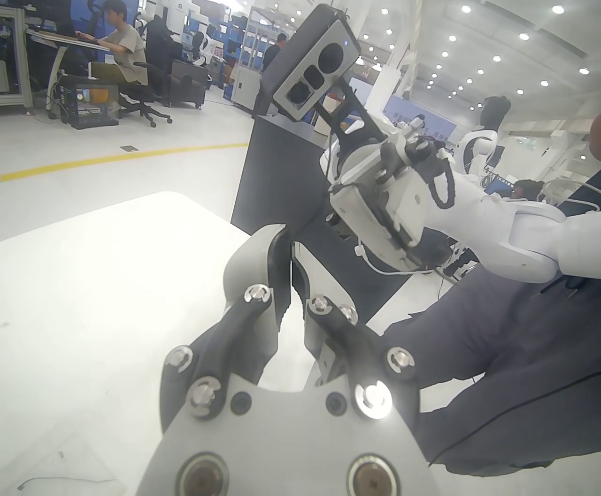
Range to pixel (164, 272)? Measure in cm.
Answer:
45.3
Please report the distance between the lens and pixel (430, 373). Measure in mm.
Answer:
650
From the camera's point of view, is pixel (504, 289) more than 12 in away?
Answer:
yes
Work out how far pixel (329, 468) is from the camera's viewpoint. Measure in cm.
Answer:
4.8
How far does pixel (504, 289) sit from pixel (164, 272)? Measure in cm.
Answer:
75.1
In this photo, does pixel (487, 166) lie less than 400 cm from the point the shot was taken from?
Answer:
yes
